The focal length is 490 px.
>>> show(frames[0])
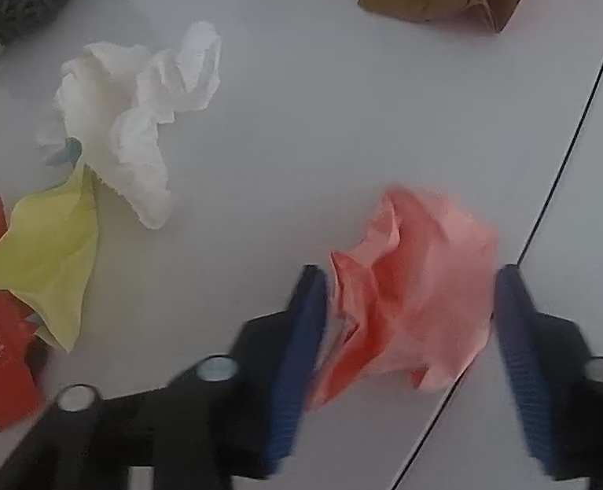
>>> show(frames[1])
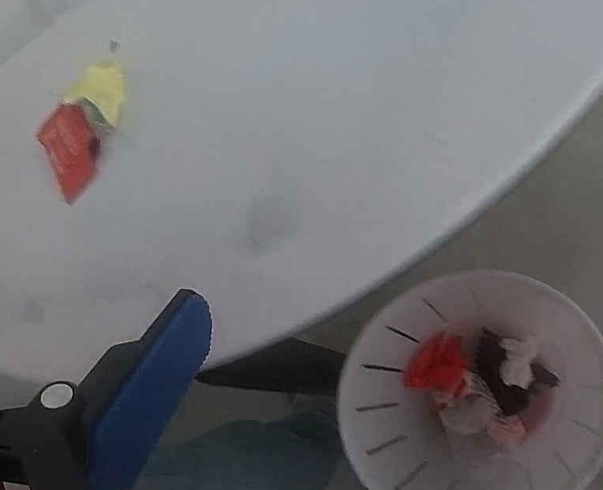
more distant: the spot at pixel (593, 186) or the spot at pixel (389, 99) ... the spot at pixel (593, 186)
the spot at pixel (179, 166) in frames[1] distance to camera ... 30 centimeters
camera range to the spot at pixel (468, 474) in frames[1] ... 49 centimeters
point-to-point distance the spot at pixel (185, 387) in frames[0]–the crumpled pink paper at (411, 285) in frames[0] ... 6 centimeters
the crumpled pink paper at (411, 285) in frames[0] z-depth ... 12 centimeters
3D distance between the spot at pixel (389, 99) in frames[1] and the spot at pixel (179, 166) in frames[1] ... 14 centimeters
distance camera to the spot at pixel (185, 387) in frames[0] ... 8 centimeters
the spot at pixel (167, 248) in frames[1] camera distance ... 29 centimeters
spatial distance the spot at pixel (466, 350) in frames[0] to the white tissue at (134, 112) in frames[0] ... 12 centimeters
